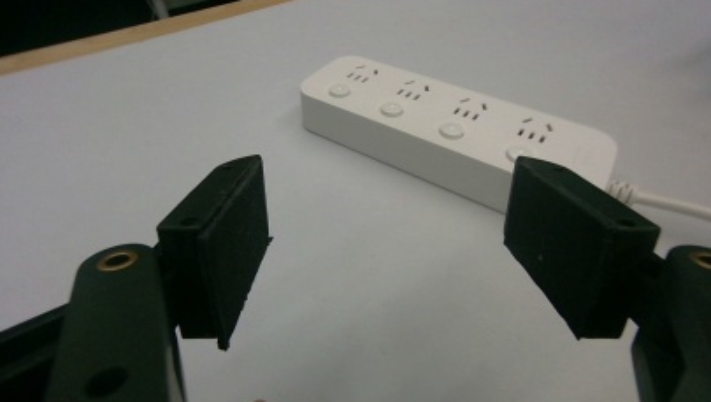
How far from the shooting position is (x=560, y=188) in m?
0.089

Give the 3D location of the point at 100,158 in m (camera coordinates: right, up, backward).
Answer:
(-0.181, 0.030, -0.269)

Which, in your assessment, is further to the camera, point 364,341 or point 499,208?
point 499,208

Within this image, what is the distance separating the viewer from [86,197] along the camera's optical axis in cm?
24.1

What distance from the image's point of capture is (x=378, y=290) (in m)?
0.190

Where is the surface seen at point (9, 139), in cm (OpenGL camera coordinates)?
(-26.1, 4.6, -28.7)

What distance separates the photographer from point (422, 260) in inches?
7.99

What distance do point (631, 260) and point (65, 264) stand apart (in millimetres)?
249

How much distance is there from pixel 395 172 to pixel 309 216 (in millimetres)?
66

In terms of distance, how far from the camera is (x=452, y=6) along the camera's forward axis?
462 millimetres

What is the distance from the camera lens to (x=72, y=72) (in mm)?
360

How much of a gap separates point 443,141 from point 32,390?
0.203 m

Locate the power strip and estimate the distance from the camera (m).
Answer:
(453, 132), 0.227 m

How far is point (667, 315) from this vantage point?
0.213 feet

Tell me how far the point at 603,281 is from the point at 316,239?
15.5cm

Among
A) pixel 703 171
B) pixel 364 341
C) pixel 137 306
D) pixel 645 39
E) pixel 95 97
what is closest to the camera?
pixel 137 306

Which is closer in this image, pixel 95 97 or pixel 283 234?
pixel 283 234

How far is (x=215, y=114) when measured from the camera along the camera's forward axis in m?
0.304
